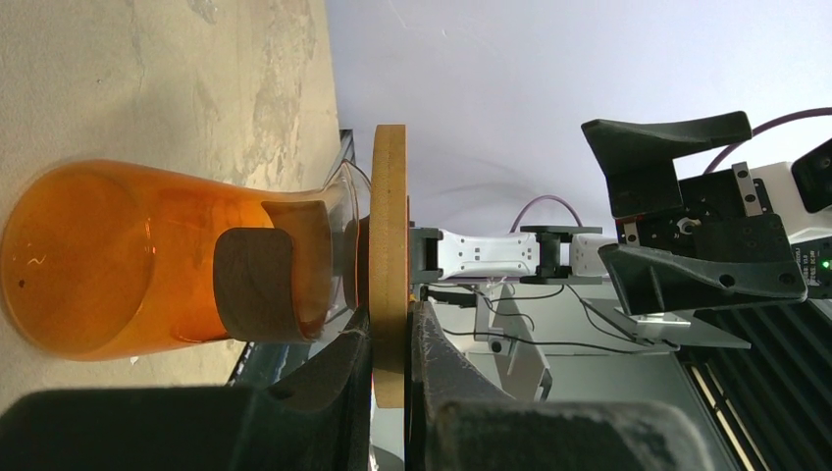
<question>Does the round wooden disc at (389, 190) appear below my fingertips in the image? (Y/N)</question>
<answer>N.</answer>
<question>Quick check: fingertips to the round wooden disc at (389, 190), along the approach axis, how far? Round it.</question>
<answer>0.02 metres.</answer>
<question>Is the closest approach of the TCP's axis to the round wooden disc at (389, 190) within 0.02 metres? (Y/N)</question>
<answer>N.</answer>
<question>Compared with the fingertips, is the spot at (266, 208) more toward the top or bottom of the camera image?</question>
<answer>Top.</answer>
